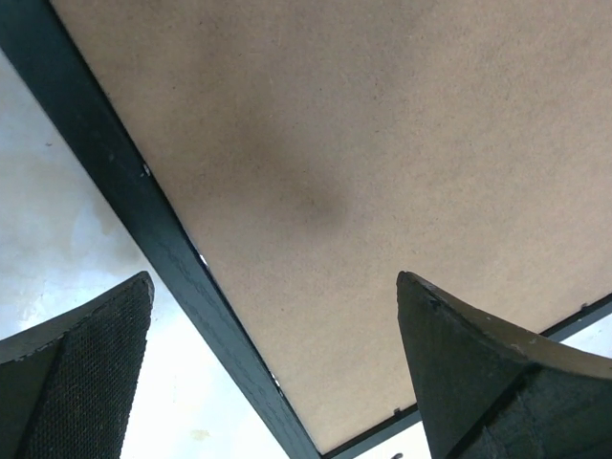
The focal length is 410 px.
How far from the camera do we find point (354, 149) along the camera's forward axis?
0.17 metres

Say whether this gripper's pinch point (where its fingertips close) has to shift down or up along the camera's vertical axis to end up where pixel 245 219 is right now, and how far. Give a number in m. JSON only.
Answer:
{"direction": "up", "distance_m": 0.023}

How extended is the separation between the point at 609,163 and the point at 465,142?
0.323 feet

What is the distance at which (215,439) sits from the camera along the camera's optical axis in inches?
8.92

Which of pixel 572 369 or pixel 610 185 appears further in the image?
pixel 610 185

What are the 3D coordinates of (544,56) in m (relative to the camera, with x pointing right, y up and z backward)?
(0.099, 0.072, -0.178)

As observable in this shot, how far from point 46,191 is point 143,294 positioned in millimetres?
47

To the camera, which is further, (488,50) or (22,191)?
(488,50)

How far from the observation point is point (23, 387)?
6.7 centimetres

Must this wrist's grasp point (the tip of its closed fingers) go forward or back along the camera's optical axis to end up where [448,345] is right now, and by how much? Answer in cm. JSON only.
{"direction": "back", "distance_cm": 4.3}

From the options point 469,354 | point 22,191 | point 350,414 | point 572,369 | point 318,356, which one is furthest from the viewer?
point 350,414

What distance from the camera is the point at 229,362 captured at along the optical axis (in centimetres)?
19.8

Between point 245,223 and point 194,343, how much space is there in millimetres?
65

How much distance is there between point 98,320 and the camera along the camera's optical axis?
9.7 centimetres

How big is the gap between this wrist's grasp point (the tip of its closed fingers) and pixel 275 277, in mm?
35

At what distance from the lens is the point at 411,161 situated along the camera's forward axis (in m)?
0.18

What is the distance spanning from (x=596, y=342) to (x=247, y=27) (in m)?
0.36

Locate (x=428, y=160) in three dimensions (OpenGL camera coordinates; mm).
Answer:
(53, 30, -183)

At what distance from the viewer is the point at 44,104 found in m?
0.12

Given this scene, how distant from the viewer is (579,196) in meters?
0.23

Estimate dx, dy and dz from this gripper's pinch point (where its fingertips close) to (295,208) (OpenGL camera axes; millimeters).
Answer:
(6, 28, -21)

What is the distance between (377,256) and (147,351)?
11.2 cm

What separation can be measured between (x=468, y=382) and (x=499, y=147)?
0.13 meters

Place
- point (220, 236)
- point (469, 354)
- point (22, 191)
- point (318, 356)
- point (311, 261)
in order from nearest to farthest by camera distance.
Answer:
point (469, 354), point (22, 191), point (220, 236), point (311, 261), point (318, 356)

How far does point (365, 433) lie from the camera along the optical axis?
27.5 cm

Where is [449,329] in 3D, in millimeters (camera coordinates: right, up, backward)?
(36, -25, -106)

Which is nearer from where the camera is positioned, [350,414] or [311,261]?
[311,261]
